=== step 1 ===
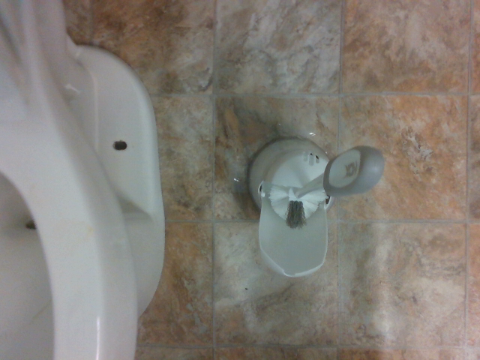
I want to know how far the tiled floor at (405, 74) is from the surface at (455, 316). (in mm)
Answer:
approximately 381 mm
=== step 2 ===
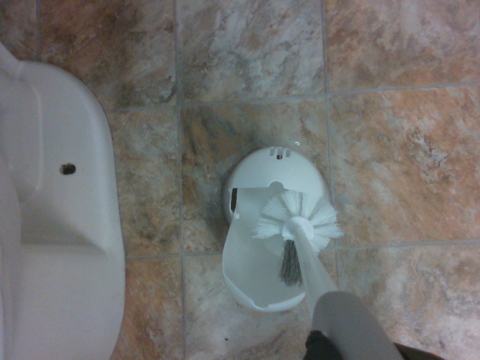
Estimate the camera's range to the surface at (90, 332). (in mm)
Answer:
approximately 532 mm
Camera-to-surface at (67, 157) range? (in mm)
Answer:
approximately 593 mm
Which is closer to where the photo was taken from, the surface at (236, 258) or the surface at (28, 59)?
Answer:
the surface at (236, 258)
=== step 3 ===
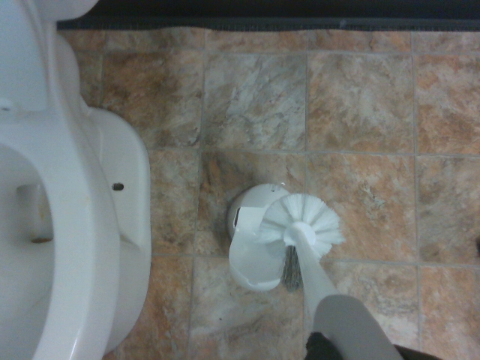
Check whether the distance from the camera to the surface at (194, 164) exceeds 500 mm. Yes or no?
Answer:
yes
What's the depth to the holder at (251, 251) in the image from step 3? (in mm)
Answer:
approximately 688 mm
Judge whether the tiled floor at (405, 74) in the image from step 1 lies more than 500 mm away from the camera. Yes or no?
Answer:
yes
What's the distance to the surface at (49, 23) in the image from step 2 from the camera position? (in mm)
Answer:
approximately 632 mm
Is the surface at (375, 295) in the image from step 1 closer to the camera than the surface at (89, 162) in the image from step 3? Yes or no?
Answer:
no
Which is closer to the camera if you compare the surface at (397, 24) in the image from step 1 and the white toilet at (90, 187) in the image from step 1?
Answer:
the white toilet at (90, 187) in the image from step 1
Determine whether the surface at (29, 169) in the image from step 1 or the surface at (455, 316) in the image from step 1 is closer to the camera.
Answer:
the surface at (29, 169) in the image from step 1
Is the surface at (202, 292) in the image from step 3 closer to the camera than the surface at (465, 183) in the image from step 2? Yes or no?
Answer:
no
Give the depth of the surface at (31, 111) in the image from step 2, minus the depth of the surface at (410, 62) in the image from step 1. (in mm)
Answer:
-107 mm
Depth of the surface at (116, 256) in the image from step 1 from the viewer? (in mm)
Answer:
approximately 373 mm
